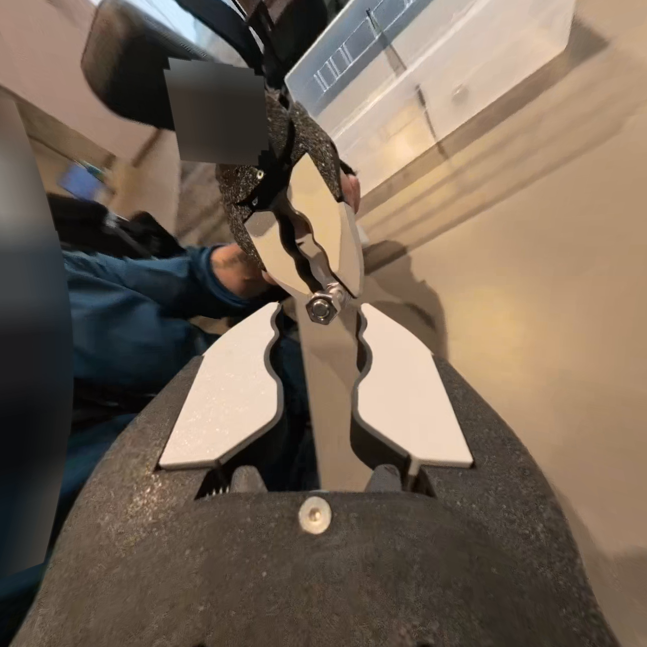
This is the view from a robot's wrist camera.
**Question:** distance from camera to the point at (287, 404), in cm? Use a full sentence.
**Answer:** The point at (287, 404) sits 48.2 cm from the camera.

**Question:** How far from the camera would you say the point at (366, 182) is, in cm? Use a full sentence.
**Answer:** The range from the camera to the point at (366, 182) is 36.7 cm.

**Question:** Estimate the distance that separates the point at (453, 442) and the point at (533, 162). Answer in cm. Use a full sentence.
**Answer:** The straight-line distance between the point at (453, 442) and the point at (533, 162) is 32.2 cm.

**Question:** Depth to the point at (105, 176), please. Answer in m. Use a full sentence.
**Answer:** The camera is separated from the point at (105, 176) by 2.253 m.

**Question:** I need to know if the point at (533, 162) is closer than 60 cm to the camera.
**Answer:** Yes

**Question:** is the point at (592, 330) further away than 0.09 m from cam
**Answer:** Yes

